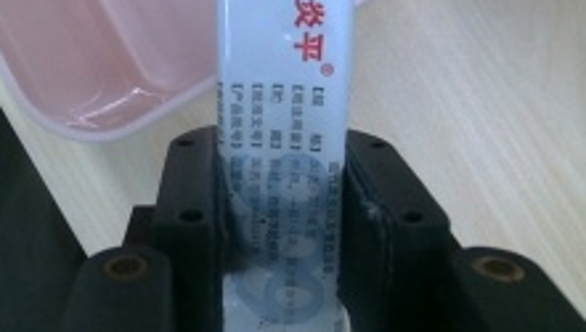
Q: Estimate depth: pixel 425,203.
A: 84 millimeters.
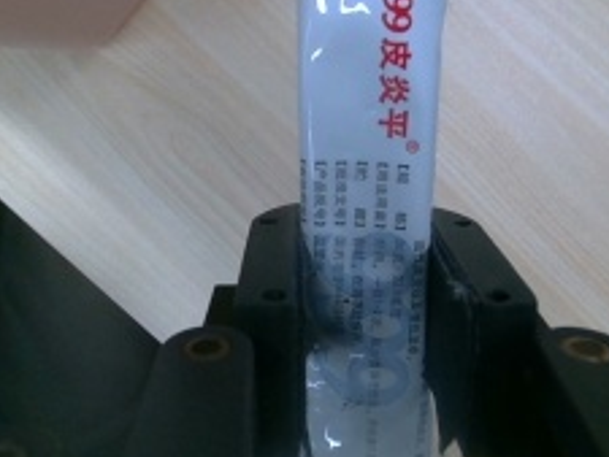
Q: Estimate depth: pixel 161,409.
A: 61 millimeters.
